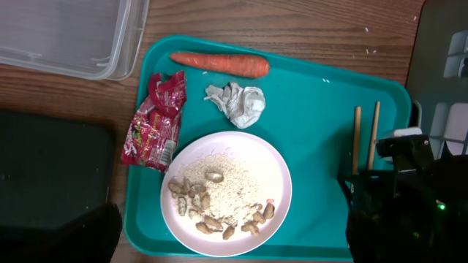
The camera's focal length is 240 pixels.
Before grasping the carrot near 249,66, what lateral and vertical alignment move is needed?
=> For the TCP to aim directly at the carrot near 249,66, the required in-plane correction is 2.0 cm right and 1.4 cm up.
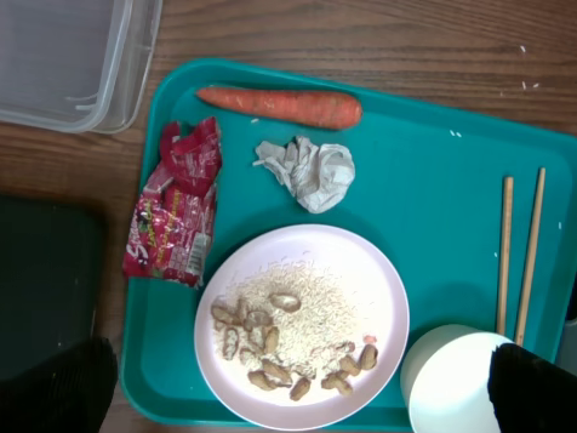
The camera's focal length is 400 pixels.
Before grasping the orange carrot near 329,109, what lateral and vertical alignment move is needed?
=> For the TCP to aim directly at the orange carrot near 329,109, the required in-plane correction is 2.0 cm right and 1.4 cm up.
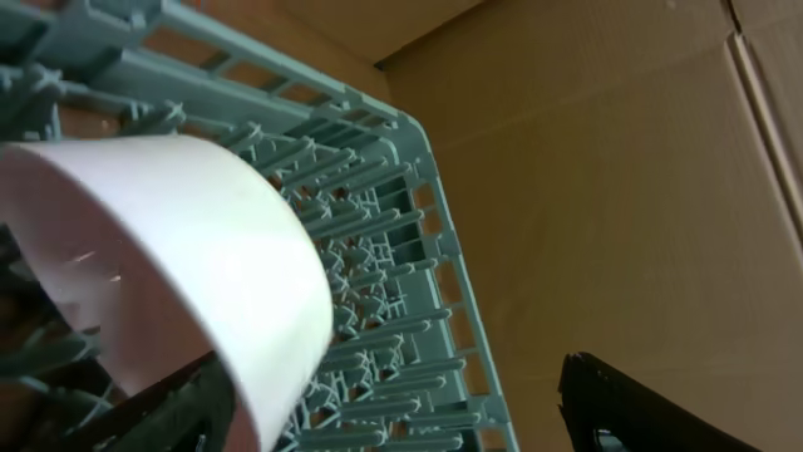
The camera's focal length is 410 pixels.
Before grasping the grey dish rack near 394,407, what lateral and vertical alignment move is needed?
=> For the TCP to aim directly at the grey dish rack near 394,407, the required in-plane correction is 0.4 cm left and 19.1 cm down.
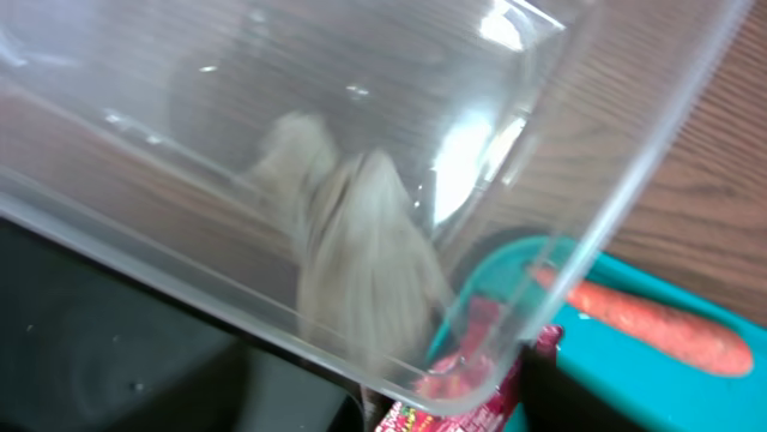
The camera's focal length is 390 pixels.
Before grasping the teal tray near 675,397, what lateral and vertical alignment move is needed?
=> For the TCP to aim directly at the teal tray near 675,397, the required in-plane correction is 18.6 cm right and 14.0 cm down.
